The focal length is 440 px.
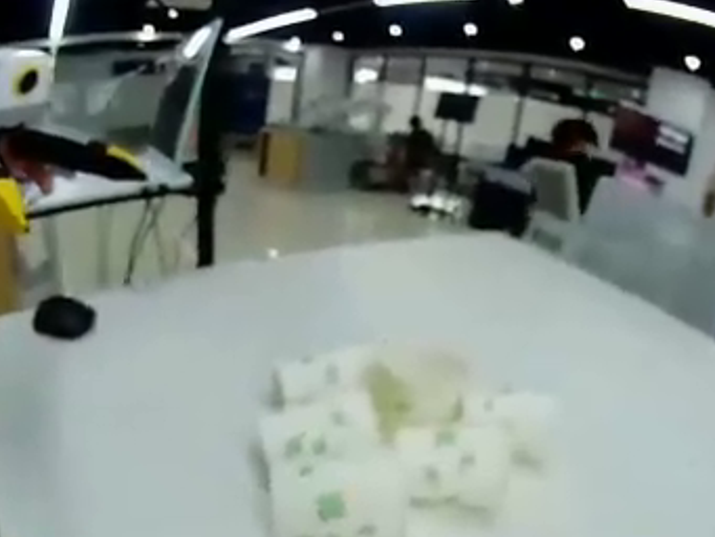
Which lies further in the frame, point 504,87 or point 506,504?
point 504,87

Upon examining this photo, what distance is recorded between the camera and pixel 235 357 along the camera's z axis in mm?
458

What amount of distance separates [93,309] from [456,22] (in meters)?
5.98

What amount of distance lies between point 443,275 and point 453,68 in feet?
18.39

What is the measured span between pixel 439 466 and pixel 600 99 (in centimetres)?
554.6

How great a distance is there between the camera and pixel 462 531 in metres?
0.28

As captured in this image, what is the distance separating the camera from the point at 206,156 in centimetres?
74.4

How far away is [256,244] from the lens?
339.4 cm

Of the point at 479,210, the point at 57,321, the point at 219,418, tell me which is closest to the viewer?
the point at 219,418

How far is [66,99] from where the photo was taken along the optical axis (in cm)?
460.0

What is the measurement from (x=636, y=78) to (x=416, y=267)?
5055mm

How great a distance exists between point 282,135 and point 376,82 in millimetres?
1670

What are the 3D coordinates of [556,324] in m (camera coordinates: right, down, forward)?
(0.327, 0.080, 0.676)

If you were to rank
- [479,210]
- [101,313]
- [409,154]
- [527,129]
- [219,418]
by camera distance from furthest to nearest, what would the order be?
[409,154] → [527,129] → [479,210] → [101,313] → [219,418]

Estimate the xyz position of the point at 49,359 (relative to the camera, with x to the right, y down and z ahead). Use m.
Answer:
(-0.344, 0.084, 0.402)

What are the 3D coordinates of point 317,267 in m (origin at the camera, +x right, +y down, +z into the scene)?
(-0.067, -0.002, 0.754)

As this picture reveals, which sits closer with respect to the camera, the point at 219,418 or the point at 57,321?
the point at 219,418

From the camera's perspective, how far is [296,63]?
567.7 centimetres

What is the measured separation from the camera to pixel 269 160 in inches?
209.98

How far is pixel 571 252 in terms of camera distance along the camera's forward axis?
1097 millimetres

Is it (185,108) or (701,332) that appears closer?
(185,108)

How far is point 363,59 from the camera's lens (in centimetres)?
583.1

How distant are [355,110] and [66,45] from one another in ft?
13.31
